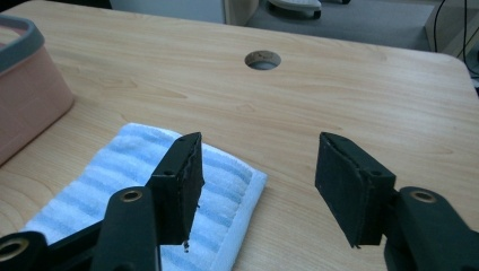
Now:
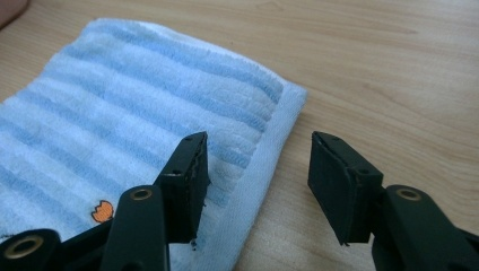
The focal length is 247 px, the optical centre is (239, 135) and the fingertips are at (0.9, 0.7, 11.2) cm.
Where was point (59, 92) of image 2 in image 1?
[108, 177]
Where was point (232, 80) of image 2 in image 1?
[220, 170]
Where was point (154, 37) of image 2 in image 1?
[170, 140]
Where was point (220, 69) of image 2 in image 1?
[213, 162]
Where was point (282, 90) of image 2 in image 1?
[252, 176]
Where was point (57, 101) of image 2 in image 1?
[107, 184]
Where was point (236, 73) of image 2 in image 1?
[223, 166]
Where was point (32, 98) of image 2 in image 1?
[90, 182]
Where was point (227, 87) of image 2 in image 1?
[217, 174]
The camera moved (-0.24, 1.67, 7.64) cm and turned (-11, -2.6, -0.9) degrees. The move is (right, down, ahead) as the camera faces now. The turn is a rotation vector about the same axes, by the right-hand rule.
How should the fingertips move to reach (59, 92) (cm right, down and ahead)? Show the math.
Same point in image 1: (108, 177)
Lens distortion: small
Corrected for the turn = (108, 177) rotated by (11, 2.6, 0.9) degrees = (123, 127)
Parallax in x = 123 - 59 = 64 px
Pixels from centre = 123 - 239 = -116 px
Depth = (focal length × move right - pixels from centre × move ahead) / parallax = (247 × (-0.24) - (-116) × 7.64) / 64 = (-59.28 - (-886.24)) / 64 = 826.96 / 64 = 12.9 cm
Right of the camera = (x - centre x) × depth / focal length = (59 - 239) × 12.9 / 247 = -9.4 cm
Down from the camera = (y - centre y) × depth / focal length = (92 - 135) × 12.9 / 247 = -2.2 cm
From the fingertips = (right, down, depth) - fingertips = (-9.4, -2.2, 12.9) - (0.9, 0.7, 11.2) = (-10.3, -2.9, 1.7) cm
Between the fingers? no
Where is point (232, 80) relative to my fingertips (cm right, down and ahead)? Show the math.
Same point in image 1: (220, 170)
Lens distortion: small
Corrected for the turn = (220, 170) rotated by (11, 2.6, 0.9) degrees = (231, 122)
Parallax in y = 122 - 80 = 42 px
Pixels from centre = 122 - 135 = -13 px
Depth = (focal length × move down - pixels from centre × move ahead) / parallax = (247 × 1.67 - (-13) × 7.64) / 42 = (412.49 - (-99.32)) / 42 = 511.81 / 42 = 12.2 cm
Right of the camera = (x - centre x) × depth / focal length = (232 - 239) × 12.2 / 247 = -0.3 cm
Down from the camera = (y - centre y) × depth / focal length = (80 - 135) × 12.2 / 247 = -2.7 cm
From the fingertips = (right, down, depth) - fingertips = (-0.3, -2.7, 12.2) - (0.9, 0.7, 11.2) = (-1.2, -3.4, 1.0) cm
Between the fingers? no
